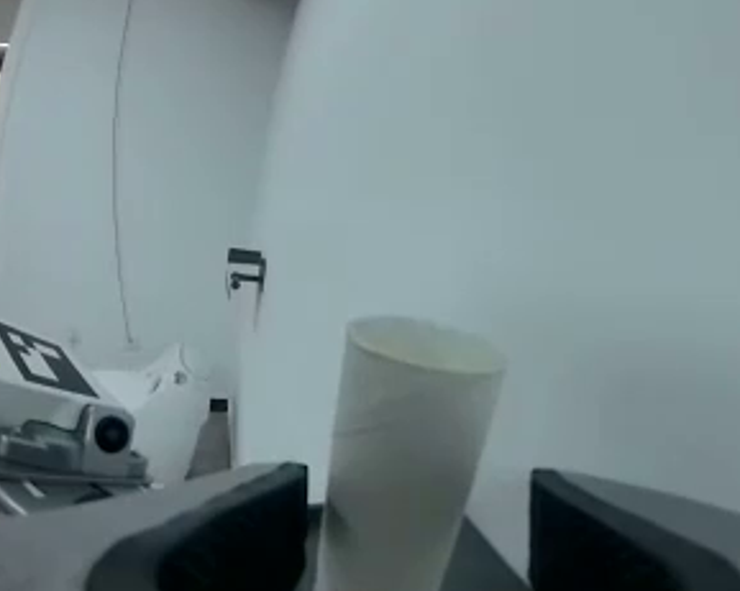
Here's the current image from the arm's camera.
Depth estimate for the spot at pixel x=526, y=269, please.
16 centimeters.
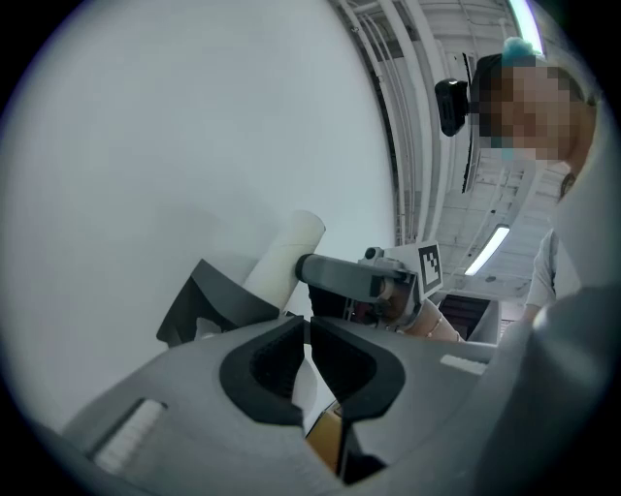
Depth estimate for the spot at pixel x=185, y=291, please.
11 centimeters.
